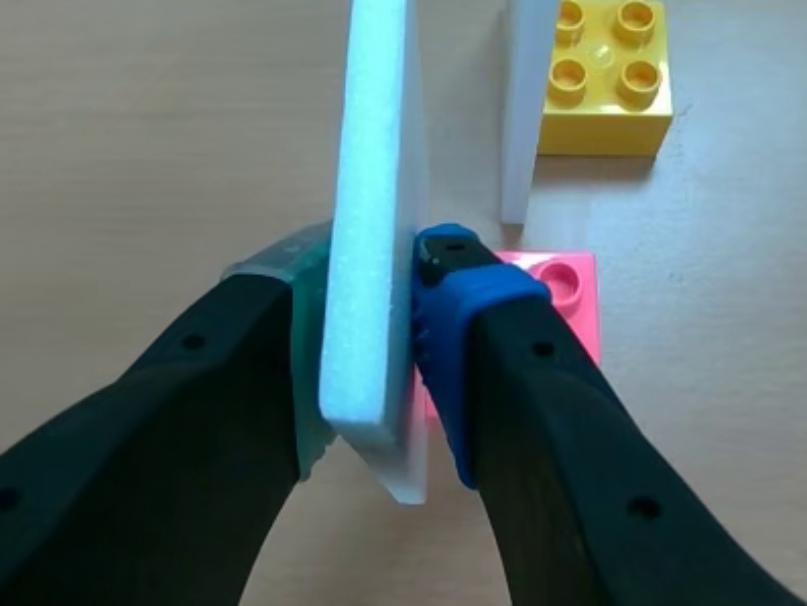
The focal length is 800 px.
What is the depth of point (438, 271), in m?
0.110
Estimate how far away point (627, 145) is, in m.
0.193
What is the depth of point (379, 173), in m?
0.096
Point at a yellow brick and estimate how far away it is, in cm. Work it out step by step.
Location: (608, 78)
Endpoints: (604, 155), (608, 0)
Span in pixels = √((608 - 604)² + (155 - 0)²) = 155 px
Real span ≈ 3.6 cm
Depth = focal length · real span / span in pixels = 800 · 3.6 / 155 = 18.6 cm
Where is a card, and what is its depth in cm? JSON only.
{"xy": [373, 179], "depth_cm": 9.5}
